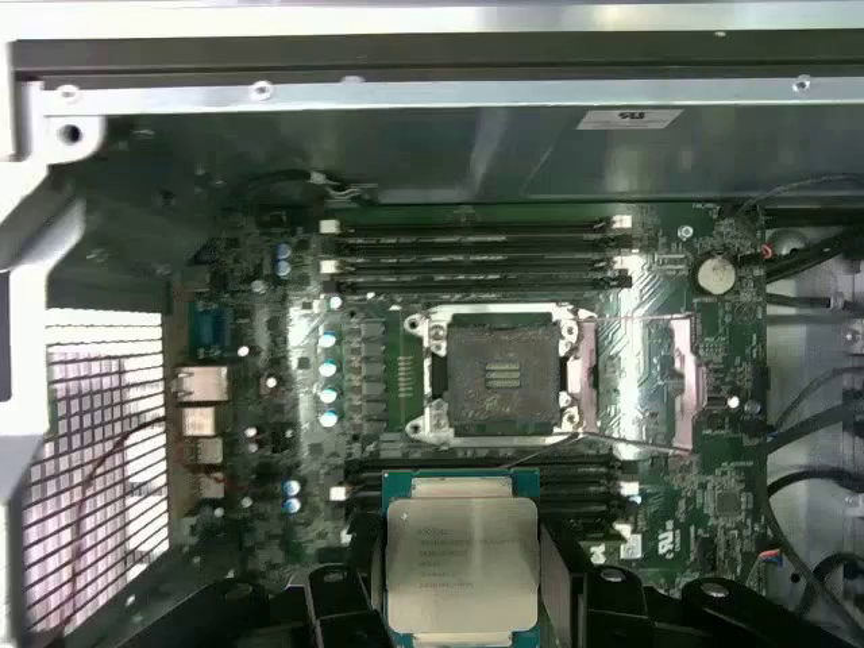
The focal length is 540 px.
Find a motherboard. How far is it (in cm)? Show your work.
Position in the image: (581, 343)
Endpoints: (178, 398), (764, 398)
Apparent span = 764 - 178 = 586 px
True span: about 30.5 cm
Distance = focal length * true span / apparent span = 540 * 30.5 / 586 = 28.1 cm
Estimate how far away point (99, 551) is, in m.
0.193
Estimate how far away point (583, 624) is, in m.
0.095
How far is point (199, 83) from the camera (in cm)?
13.5
